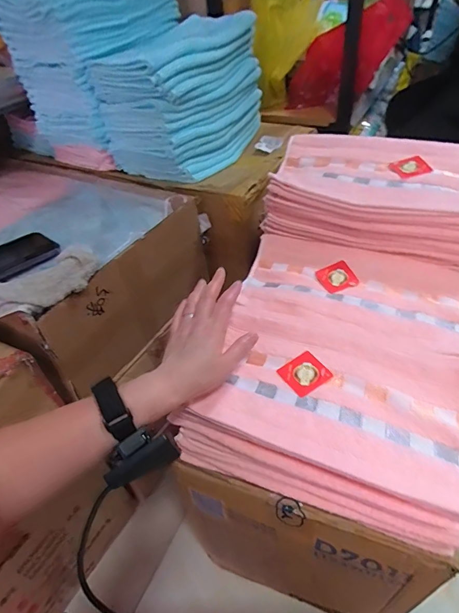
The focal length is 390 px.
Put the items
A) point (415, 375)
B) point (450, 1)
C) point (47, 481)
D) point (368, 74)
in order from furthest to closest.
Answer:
point (450, 1) > point (368, 74) > point (415, 375) > point (47, 481)

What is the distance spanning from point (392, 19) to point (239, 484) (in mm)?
1025

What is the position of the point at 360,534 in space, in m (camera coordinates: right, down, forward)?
(0.152, 0.262, 0.427)

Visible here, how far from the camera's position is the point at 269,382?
0.465 metres

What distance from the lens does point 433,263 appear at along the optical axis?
590 millimetres

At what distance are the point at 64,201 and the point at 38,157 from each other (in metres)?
0.244

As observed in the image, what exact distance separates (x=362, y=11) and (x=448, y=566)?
105.5 cm

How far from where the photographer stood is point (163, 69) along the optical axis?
0.719 meters

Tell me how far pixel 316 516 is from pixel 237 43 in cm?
89.4

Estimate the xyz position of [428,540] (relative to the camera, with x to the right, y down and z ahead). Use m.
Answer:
(0.211, 0.249, 0.392)

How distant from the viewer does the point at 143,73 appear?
718mm

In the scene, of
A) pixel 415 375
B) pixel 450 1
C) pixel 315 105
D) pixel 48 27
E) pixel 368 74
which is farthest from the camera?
pixel 450 1

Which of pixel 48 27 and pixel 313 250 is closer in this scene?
pixel 313 250

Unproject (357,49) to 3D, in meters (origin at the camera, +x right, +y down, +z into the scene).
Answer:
(0.298, -0.592, 0.966)

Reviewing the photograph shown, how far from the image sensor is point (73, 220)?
796mm

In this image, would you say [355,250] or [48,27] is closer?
[355,250]

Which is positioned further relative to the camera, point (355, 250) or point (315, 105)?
point (315, 105)

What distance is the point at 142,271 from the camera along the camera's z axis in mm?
682

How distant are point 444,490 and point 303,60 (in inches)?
44.02

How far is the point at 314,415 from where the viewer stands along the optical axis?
0.419 m

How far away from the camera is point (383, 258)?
0.615 m

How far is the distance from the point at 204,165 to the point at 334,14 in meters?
0.651

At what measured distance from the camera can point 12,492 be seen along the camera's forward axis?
12.58 inches
